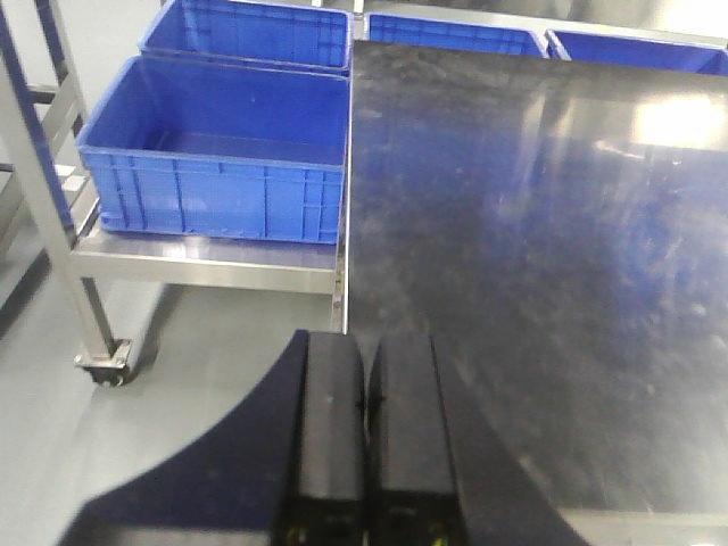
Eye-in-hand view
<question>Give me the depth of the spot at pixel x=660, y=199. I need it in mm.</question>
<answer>437 millimetres</answer>
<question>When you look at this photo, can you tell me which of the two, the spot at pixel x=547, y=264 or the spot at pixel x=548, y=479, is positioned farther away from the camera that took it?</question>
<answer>The spot at pixel x=547, y=264</answer>
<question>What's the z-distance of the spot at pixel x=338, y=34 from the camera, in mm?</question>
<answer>1238 millimetres</answer>
